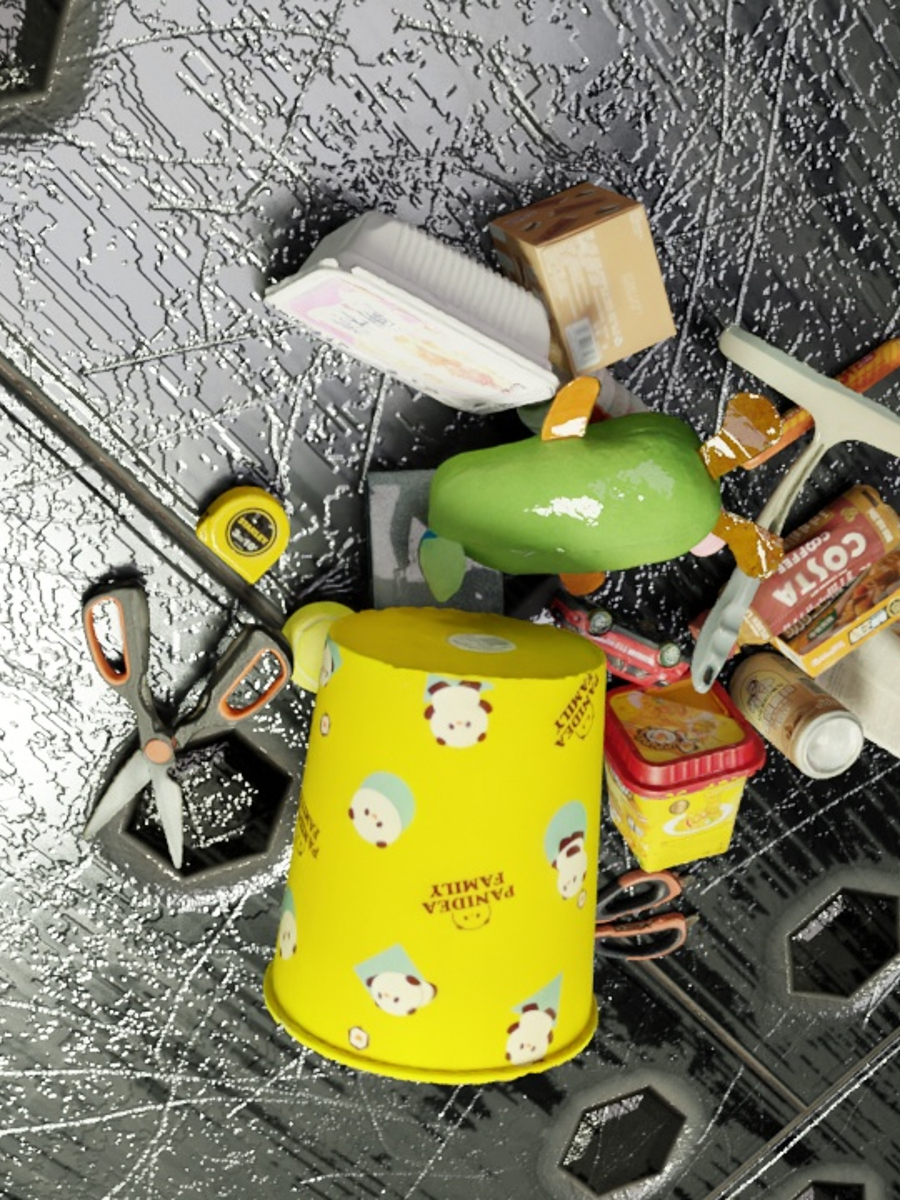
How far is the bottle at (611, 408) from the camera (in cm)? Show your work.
Opposite edges: (534, 404), (722, 548)
True size ~ 17.0 cm
Size in pixels = sqrt((722 - 534)**2 + (548 - 404)**2) = 237 px
Focal length ~ 1530 px
Depth = focal length * true size / size in pixels = 1530 * 17.0 / 237 = 109.7 cm
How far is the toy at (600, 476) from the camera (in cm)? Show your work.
Opposite edges: (423, 570), (780, 545)
True size ~ 23.8 cm
Size in pixels = sqrt((780 - 423)**2 + (570 - 545)**2) = 358 px
Depth = focal length * true size / size in pixels = 1530 * 23.8 / 358 = 101.7 cm
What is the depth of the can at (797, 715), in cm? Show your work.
Opposite edges: (738, 663), (852, 765)
True size ~ 12.0 cm
Size in pixels = sqrt((852 - 738)**2 + (765 - 663)**2) = 153 px
Depth = focal length * true size / size in pixels = 1530 * 12.0 / 153 = 120.0 cm
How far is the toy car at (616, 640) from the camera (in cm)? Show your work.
Opposite edges: (547, 610), (686, 678)
True size ~ 11.7 cm
Size in pixels = sqrt((686 - 547)**2 + (678 - 610)**2) = 155 px
Depth = focal length * true size / size in pixels = 1530 * 11.7 / 155 = 115.5 cm
